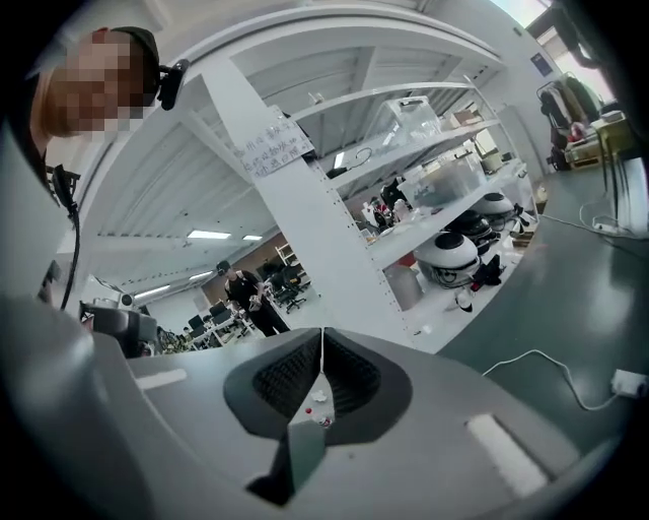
What's the length of the vector from the spot at pixel x=328, y=121 to the spot at pixel x=284, y=277?
1: 291 cm
2: 442 cm
2

What's the distance to the spot at pixel x=284, y=277 from the camera position?
1: 977 cm
2: 227 cm
3: 471 cm
3

which of the spot at pixel x=328, y=121 and the spot at pixel x=202, y=180 does the camera see from farther away
1: the spot at pixel x=202, y=180
2: the spot at pixel x=328, y=121
1

